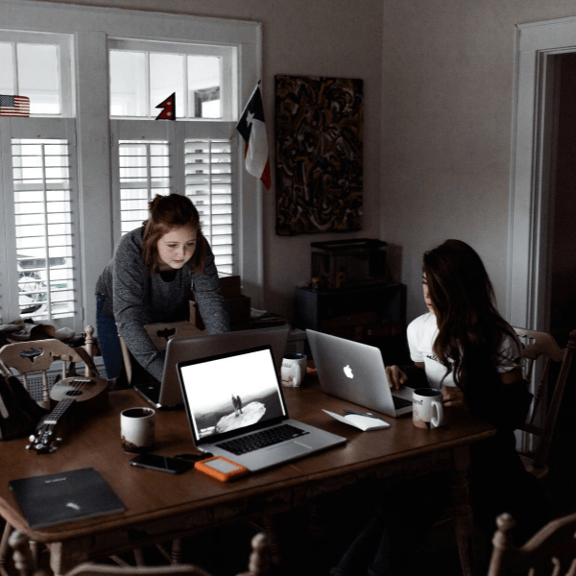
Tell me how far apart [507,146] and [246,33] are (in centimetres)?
155

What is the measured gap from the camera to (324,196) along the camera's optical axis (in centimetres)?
466

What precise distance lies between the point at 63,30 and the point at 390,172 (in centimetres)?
209

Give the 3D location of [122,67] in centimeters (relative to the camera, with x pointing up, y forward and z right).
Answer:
(116, 410, -87)

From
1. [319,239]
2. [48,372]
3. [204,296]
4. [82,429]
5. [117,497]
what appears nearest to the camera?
[117,497]

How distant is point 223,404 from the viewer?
224 centimetres

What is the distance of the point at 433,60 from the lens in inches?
174

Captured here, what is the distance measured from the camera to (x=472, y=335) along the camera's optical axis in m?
2.44

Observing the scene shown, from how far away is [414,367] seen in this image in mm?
2795

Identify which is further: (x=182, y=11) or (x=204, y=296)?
(x=182, y=11)

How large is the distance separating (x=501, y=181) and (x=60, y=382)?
260 centimetres

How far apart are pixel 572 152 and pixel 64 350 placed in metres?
4.39

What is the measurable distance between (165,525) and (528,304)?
9.04ft

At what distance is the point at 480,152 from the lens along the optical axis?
4219mm

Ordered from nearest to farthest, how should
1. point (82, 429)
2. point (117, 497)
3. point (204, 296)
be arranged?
1. point (117, 497)
2. point (82, 429)
3. point (204, 296)

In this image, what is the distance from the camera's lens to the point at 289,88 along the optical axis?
4445 millimetres

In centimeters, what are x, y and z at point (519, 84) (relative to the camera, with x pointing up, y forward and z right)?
(103, 393, 118)

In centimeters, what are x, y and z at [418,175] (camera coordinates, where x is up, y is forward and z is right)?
(67, 463, 78)

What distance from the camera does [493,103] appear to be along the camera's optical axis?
13.5ft

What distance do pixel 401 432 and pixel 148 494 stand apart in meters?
0.79

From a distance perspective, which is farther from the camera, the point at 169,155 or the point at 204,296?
the point at 169,155

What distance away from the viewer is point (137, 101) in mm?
4160

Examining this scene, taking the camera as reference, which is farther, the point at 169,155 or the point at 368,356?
the point at 169,155
